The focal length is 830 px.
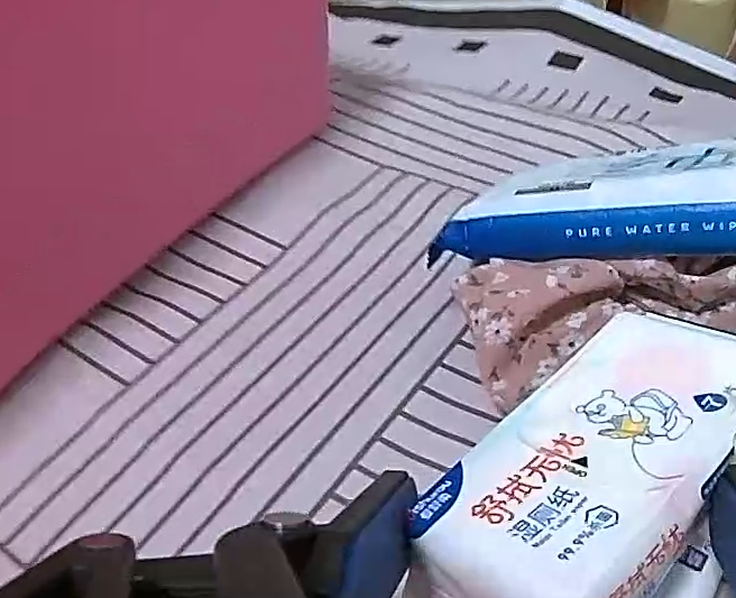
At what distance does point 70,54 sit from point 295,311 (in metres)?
0.102

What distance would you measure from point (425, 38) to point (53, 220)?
10.73 inches

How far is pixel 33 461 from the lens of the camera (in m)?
0.212

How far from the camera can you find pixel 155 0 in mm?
231

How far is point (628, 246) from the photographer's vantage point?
208mm

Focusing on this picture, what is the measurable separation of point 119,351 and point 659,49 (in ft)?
1.076

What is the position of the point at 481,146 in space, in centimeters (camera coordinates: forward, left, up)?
(32.9, -4.5, 6.1)

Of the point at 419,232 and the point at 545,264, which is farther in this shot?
the point at 419,232

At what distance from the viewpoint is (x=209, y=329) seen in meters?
0.251

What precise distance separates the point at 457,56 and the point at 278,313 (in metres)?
0.213

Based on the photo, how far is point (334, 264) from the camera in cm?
27.3

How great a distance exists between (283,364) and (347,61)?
222 mm

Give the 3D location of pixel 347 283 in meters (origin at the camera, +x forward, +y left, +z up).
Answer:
(0.265, 0.007, 0.005)

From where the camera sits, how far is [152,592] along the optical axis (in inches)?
3.56

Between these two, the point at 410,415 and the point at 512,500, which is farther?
the point at 410,415

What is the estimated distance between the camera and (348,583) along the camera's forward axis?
0.107 metres

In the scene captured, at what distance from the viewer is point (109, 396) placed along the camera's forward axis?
0.230 meters

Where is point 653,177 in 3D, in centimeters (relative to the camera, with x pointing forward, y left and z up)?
(21.5, -7.6, 3.3)

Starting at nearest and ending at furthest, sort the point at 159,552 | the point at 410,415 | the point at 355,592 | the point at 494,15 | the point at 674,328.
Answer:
the point at 355,592 < the point at 674,328 < the point at 159,552 < the point at 410,415 < the point at 494,15

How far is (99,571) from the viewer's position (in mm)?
87

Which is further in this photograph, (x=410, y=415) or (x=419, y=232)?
(x=419, y=232)

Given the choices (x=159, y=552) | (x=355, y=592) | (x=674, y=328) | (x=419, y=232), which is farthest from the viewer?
(x=419, y=232)

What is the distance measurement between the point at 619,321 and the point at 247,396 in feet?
0.350
